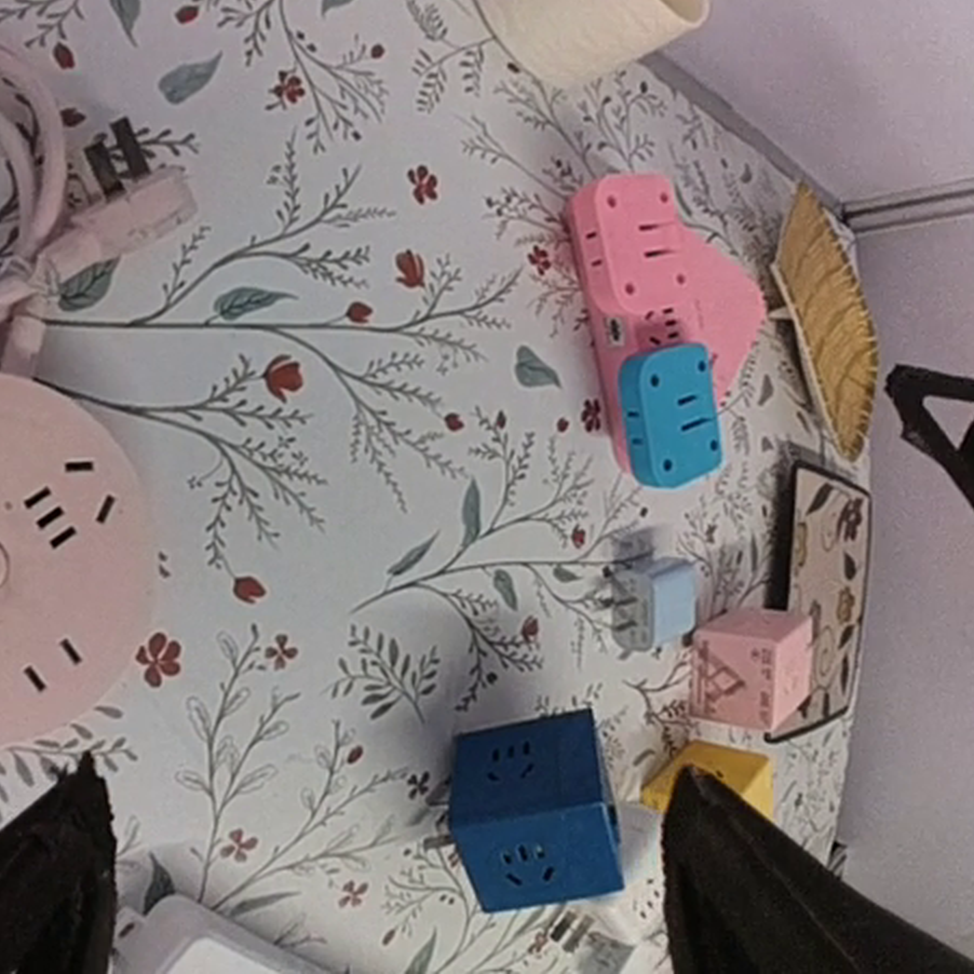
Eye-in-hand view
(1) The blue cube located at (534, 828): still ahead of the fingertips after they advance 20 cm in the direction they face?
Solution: no
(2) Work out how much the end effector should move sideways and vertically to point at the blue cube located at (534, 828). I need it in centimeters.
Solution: right by 5.3 cm, down by 14.1 cm
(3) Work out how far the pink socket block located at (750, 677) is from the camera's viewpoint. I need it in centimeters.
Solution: 38.1 cm
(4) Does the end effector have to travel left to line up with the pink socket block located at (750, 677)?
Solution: no
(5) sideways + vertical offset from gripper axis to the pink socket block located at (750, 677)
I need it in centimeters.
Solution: right by 21.1 cm, down by 19.8 cm
